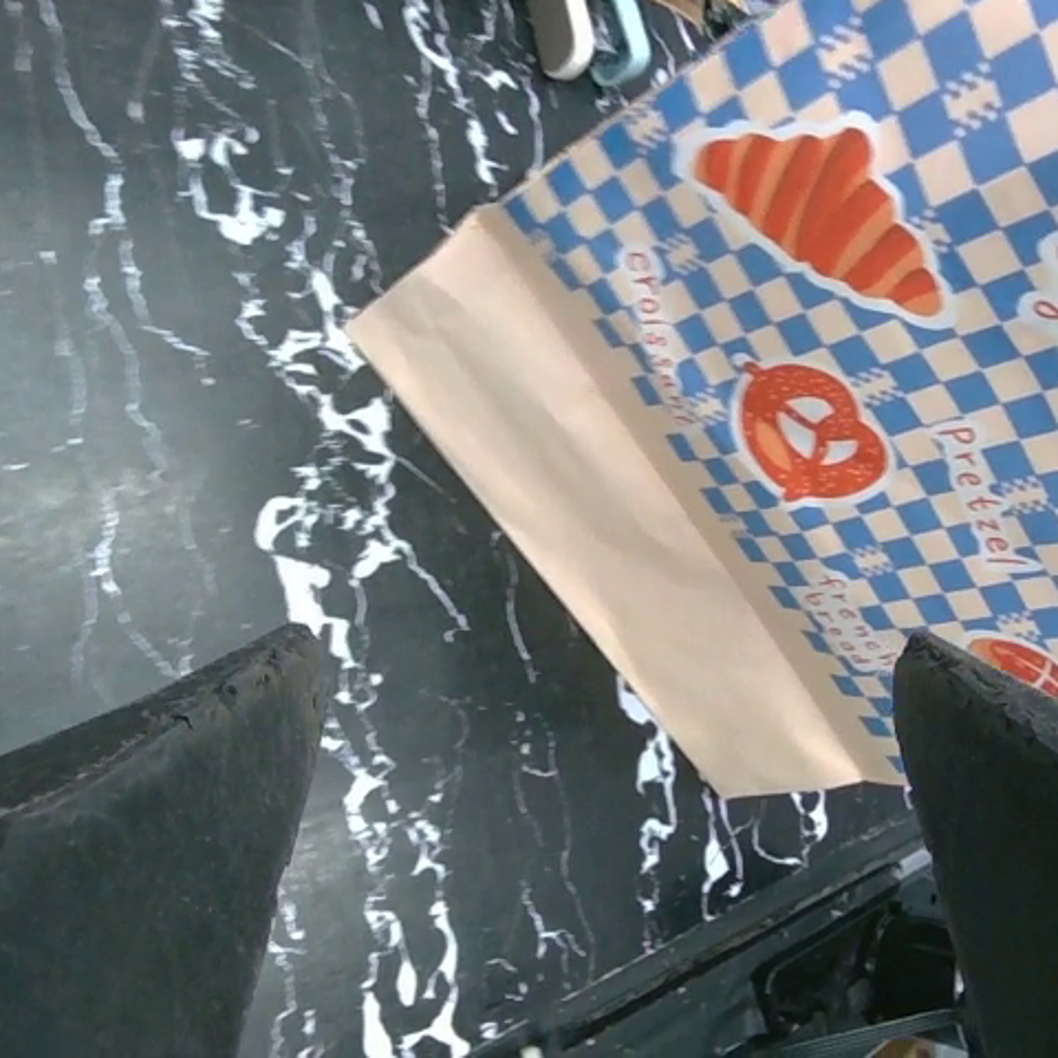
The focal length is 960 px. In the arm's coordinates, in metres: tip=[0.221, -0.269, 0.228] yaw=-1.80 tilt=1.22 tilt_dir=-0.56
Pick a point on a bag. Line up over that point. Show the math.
Bag: pixel (829, 380)
Going straight down, the gripper lands at: (171, 694)
Gap right in the image ≈ 0.119 m
Gap up in the image ≈ 0.088 m
Image right, in the arm's axes = (cos(yaw), sin(yaw)) = (cos(-1.80), sin(-1.80)) = (-0.227, -0.974)
Image up, in the arm's axes = (-sin(yaw), cos(yaw)) = (0.974, -0.227)
Move = gap right · image right + gap up · image up = 0.119 · (-0.227, -0.974) + 0.088 · (0.974, -0.227) = (0.059, -0.136) m
Goal = tip + move = (0.221, -0.269) + (0.059, -0.136) = (0.280, -0.405) m
Distance to move = √(0.059² + (-0.136)²) = 0.148 m
Already lined up (within 0.02 m)? 0.148 ≥ 0.02, so no
